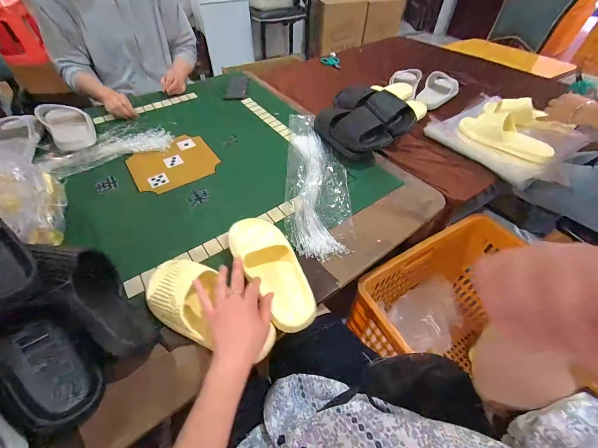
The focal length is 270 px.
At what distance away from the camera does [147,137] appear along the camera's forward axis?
2.533ft

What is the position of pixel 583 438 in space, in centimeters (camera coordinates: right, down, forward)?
(25.3, 19.1, 23.7)

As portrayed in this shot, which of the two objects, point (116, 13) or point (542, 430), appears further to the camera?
point (116, 13)

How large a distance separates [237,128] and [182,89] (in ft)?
1.225

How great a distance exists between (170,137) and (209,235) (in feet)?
1.114

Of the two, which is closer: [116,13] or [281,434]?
[281,434]

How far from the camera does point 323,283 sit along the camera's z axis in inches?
19.62

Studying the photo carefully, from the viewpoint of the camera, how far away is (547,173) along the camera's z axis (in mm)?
710

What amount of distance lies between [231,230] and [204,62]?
2516mm

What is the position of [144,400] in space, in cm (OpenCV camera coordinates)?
(-22.3, 25.5, 38.5)

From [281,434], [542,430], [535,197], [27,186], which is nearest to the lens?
[542,430]

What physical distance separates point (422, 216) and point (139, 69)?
1.202 metres

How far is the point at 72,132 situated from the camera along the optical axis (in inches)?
35.81

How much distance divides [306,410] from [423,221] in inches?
16.82

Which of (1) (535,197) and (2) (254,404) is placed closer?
(2) (254,404)

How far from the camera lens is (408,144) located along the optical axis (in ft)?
2.657

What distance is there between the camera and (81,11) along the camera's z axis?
92.8cm

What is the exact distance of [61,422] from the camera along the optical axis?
0.343 metres

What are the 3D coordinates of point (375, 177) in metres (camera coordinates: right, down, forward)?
(0.191, -0.115, 0.665)

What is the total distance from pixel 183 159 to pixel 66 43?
0.719 metres

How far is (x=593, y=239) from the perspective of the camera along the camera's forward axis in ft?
2.474

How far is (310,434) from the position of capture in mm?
326

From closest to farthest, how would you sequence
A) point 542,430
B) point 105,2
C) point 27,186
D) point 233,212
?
point 542,430, point 27,186, point 233,212, point 105,2
